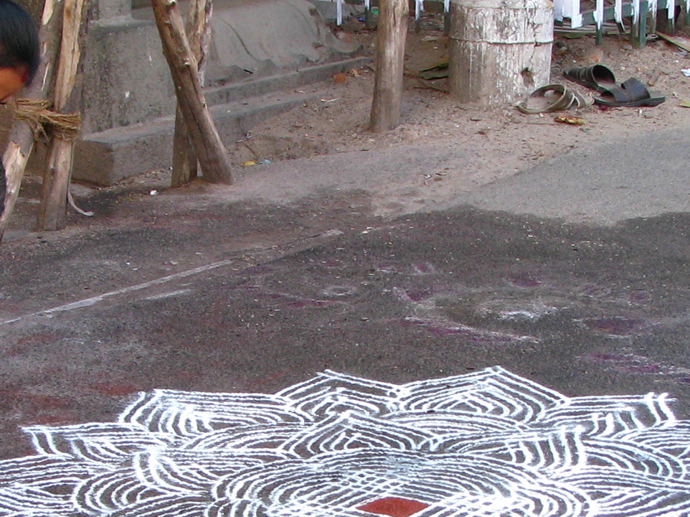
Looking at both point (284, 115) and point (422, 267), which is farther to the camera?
point (284, 115)

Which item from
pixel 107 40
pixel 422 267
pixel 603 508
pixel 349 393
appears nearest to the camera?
pixel 603 508

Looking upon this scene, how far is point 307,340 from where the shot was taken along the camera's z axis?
154 inches

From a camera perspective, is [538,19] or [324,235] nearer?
[324,235]

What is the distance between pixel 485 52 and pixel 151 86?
1.55 metres

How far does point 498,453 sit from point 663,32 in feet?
15.4

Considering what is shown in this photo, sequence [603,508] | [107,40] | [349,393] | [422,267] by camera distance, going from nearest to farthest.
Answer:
[603,508] → [349,393] → [422,267] → [107,40]

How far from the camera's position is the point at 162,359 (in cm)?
377

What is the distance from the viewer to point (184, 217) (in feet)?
17.1

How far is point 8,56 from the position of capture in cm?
261

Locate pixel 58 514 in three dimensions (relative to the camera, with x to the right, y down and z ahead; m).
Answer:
(-0.58, 0.52, 2.87)

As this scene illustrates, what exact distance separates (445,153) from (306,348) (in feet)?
7.44

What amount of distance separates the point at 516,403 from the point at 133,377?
0.95 meters

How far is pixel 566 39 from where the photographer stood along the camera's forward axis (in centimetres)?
721

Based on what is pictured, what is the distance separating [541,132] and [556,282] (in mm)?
1940

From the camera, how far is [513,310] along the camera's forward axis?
13.6 ft

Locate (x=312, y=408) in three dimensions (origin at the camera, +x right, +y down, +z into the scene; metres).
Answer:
(-0.08, 0.36, 3.45)

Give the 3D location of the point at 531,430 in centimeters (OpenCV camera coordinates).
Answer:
(42, 39, 332)

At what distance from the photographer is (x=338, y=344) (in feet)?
12.7

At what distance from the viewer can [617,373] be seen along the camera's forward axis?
3677mm

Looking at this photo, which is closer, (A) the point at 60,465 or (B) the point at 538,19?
(A) the point at 60,465

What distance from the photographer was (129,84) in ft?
19.1

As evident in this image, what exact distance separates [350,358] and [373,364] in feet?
0.25
